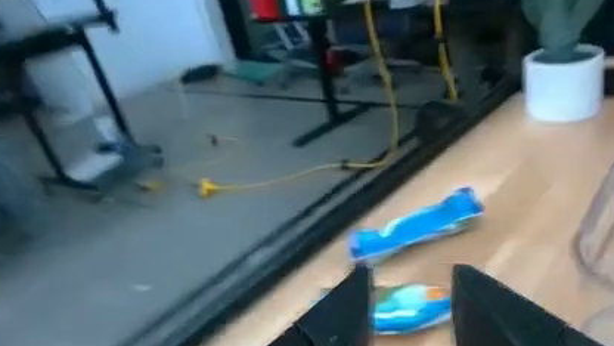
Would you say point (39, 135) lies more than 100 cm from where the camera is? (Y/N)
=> Y
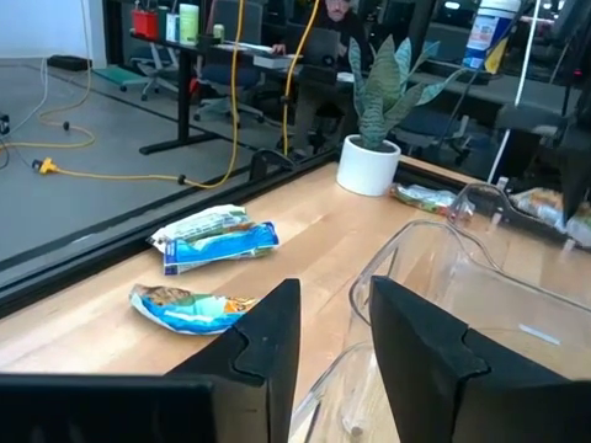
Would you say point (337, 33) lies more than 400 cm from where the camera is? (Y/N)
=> N
